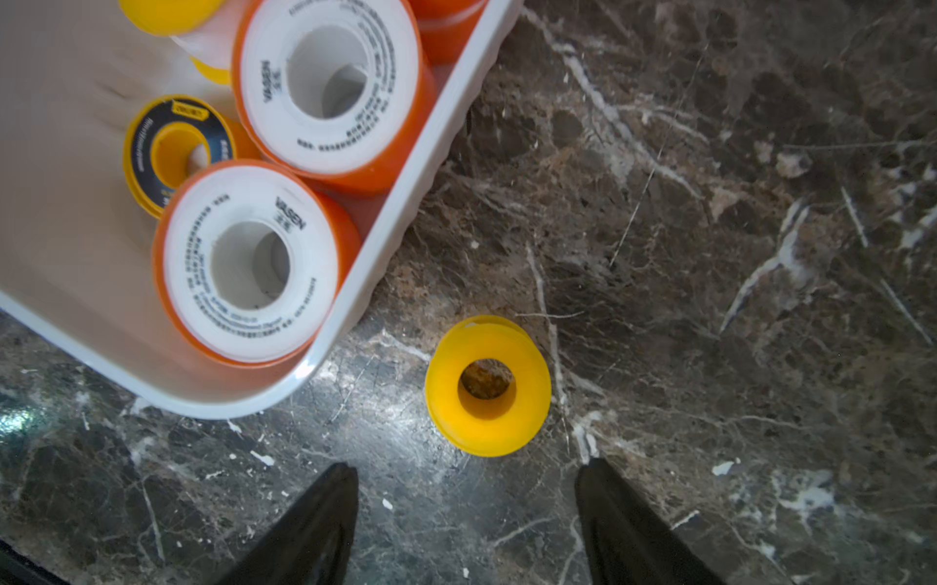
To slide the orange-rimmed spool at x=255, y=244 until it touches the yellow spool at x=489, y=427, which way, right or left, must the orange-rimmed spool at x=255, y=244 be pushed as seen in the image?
right
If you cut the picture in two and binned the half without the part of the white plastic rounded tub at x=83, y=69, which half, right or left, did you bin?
right
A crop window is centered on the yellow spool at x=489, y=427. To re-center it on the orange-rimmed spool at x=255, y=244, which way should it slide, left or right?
left
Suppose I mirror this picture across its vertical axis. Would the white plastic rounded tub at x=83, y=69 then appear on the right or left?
right
